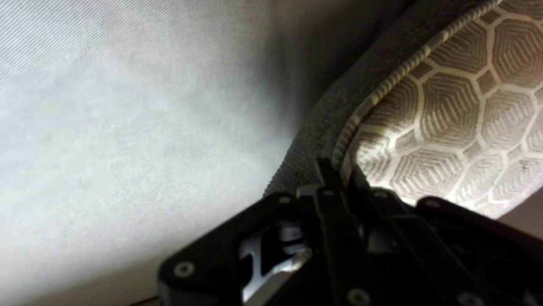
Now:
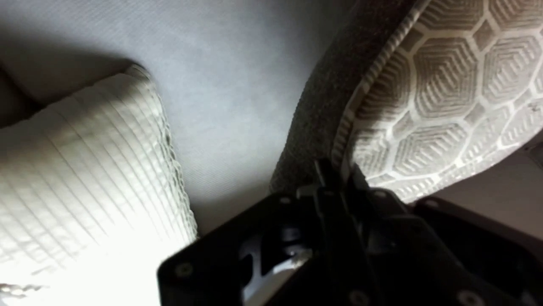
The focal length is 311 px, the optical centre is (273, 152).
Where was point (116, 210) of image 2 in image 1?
out of view
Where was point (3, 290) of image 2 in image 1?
out of view
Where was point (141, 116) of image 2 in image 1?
out of view
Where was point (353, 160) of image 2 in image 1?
moved
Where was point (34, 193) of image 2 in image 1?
out of view
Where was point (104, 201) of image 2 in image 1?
out of view
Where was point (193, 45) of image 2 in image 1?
out of view
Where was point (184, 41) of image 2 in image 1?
out of view
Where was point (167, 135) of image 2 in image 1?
out of view
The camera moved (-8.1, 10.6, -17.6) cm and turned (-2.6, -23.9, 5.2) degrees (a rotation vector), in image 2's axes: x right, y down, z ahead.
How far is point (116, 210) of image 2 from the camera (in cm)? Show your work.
Match in image 1: out of view, so can't triangulate
Estimated depth ≈ 37.4 cm
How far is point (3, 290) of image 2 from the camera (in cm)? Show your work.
Match in image 1: out of view, so can't triangulate
Estimated depth ≈ 33.1 cm
